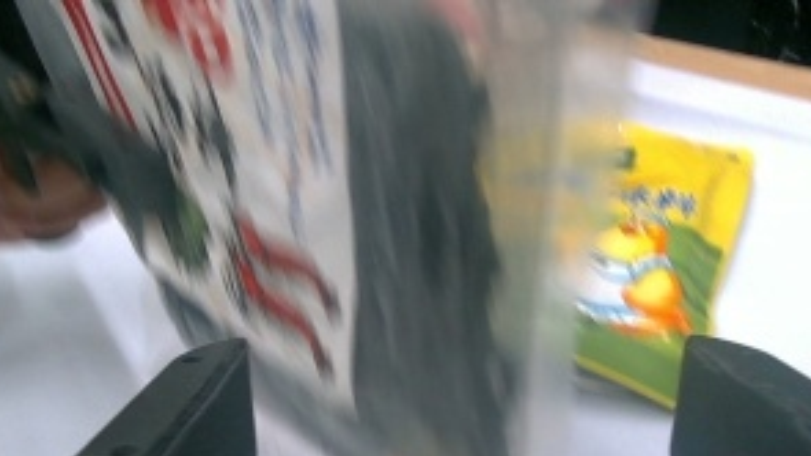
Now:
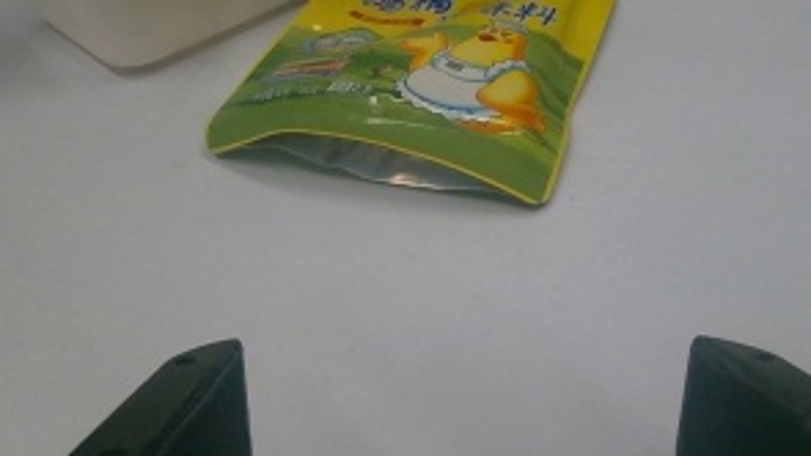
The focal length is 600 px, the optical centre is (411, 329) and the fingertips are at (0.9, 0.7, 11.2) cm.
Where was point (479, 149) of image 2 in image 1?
[627, 352]
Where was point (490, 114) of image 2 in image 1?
[635, 313]
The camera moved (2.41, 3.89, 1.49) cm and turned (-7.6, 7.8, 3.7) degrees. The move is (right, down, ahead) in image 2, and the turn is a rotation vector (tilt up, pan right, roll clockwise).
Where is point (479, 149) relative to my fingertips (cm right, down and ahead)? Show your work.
In image 1: (627, 352)
Lens distortion: small
Corrected for the turn = (627, 352) rotated by (7.6, -7.8, -3.7) degrees = (538, 262)
Shift in y = 262 - 149 = 113 px
Pixels from centre = 262 - 329 = -67 px
Depth = (focal length × move down - pixels from centre × move ahead) / shift = (600 × 3.89 - (-67) × 1.49) / 113 = (2334 - (-99.83)) / 113 = 2433.83 / 113 = 21.5 cm
Right of the camera = (x - centre x) × depth / focal length = (479 - 411) × 21.5 / 600 = 2.4 cm
Down from the camera = (y - centre y) × depth / focal length = (149 - 329) × 21.5 / 600 = -6.5 cm
From the fingertips = (right, down, depth) - fingertips = (2.4, -6.5, 21.5) - (0.9, 0.7, 11.2) = (1.5, -7.2, 10.3) cm
Would the fingertips close on that exact spot? no
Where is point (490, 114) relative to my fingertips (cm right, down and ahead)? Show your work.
In image 1: (635, 313)
Lens distortion: small
Corrected for the turn = (635, 313) rotated by (7.6, -7.8, -3.7) degrees = (544, 223)
Shift in y = 223 - 114 = 109 px
Pixels from centre = 223 - 329 = -106 px
Depth = (focal length × move down - pixels from centre × move ahead) / shift = (600 × 3.89 - (-106) × 1.49) / 109 = (2334 - (-157.94)) / 109 = 2491.94 / 109 = 22.9 cm
Right of the camera = (x - centre x) × depth / focal length = (490 - 411) × 22.9 / 600 = 3.0 cm
Down from the camera = (y - centre y) × depth / focal length = (114 - 329) × 22.9 / 600 = -8.2 cm
From the fingertips = (right, down, depth) - fingertips = (3.0, -8.2, 22.9) - (0.9, 0.7, 11.2) = (2.1, -8.9, 11.7) cm
Would the fingertips close on that exact spot? no
